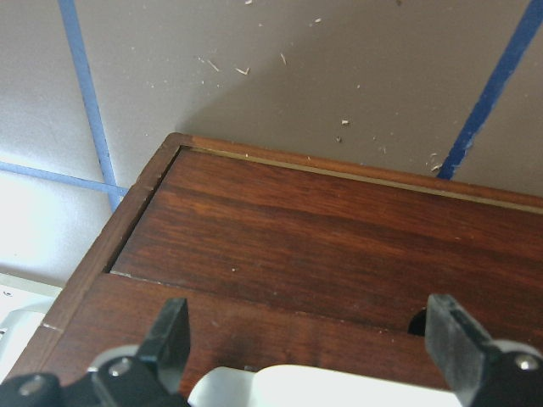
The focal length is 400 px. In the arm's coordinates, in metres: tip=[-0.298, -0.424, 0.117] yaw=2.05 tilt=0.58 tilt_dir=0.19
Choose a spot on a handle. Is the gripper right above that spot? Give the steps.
Handle: at (339, 386)
Spot straight below the gripper: (335, 130)
Error right in the image ≈ 0.017 m
Error up in the image ≈ -0.026 m
Image right, in the arm's axes = (cos(yaw), sin(yaw)) = (cos(2.05), sin(2.05)) = (-0.461, 0.887)
Image up, in the arm's axes = (-sin(yaw), cos(yaw)) = (-0.887, -0.461)
Move = error right × image right + error up × image up = 0.017 × (-0.461, 0.887) + (-0.026) × (-0.887, -0.461) = (0.015, 0.027) m
Target = tip + move = (-0.298, -0.424) + (0.015, 0.027) = (-0.283, -0.397) m
Length of the move = √(0.015² + 0.027²) = 0.031 m
Lined up (within 0.02 m)? 0.031 ≥ 0.02, so no
